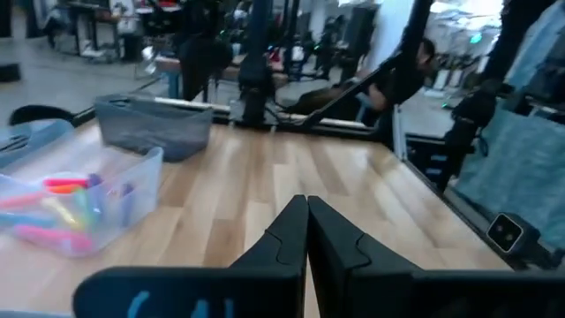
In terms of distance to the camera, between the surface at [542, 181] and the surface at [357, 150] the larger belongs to the surface at [542, 181].
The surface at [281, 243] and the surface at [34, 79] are four hundred sixty-five centimetres apart.
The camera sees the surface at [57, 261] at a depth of twenty-nine centimetres.
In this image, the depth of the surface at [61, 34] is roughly three hundred ninety centimetres.
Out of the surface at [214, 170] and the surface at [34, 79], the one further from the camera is the surface at [34, 79].
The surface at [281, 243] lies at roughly seven centimetres from the camera.
